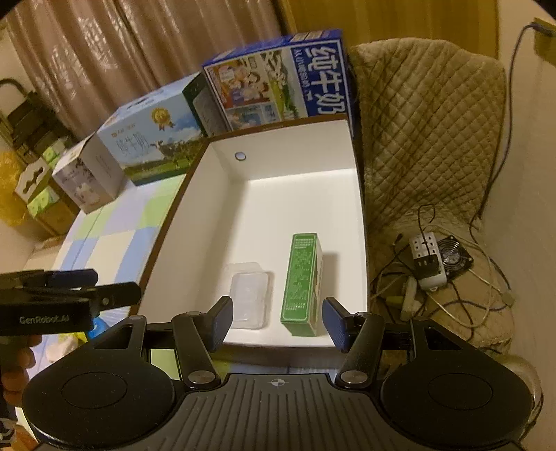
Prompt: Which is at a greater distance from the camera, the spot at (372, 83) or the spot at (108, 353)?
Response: spot at (372, 83)

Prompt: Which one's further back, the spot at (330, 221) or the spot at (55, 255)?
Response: spot at (55, 255)

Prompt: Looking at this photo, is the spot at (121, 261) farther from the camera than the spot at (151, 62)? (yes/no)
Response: no

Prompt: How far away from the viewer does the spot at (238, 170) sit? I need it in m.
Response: 0.485

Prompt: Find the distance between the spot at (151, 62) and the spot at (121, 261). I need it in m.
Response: 1.242

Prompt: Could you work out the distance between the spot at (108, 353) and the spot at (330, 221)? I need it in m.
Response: 0.368

